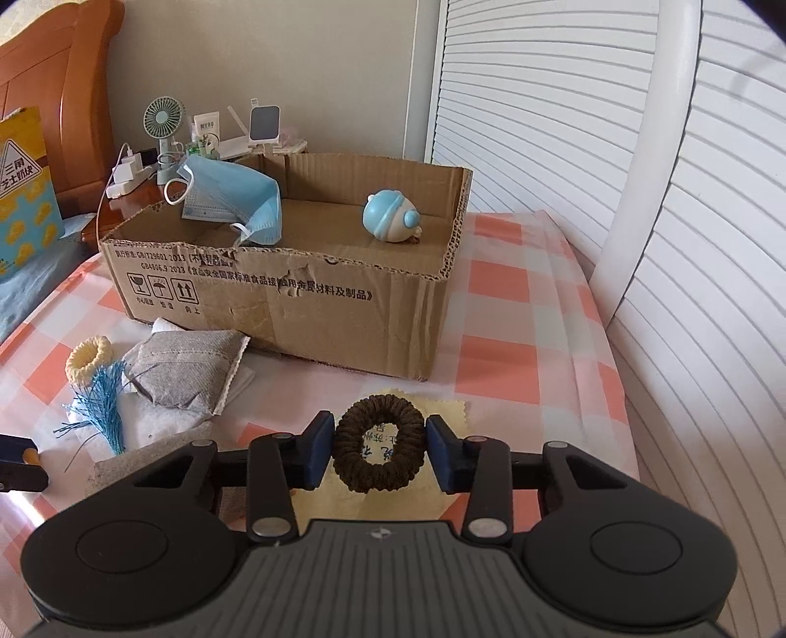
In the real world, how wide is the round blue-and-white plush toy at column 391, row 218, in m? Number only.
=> 0.051
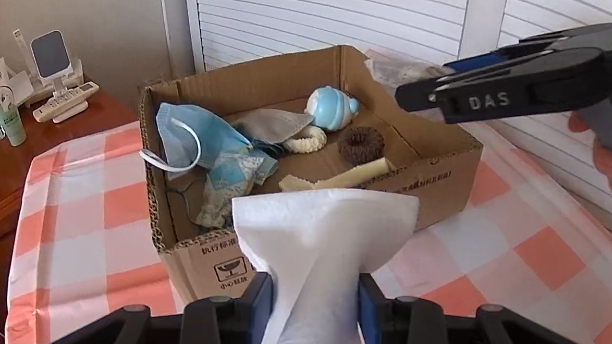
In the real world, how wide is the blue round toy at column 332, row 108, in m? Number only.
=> 0.049
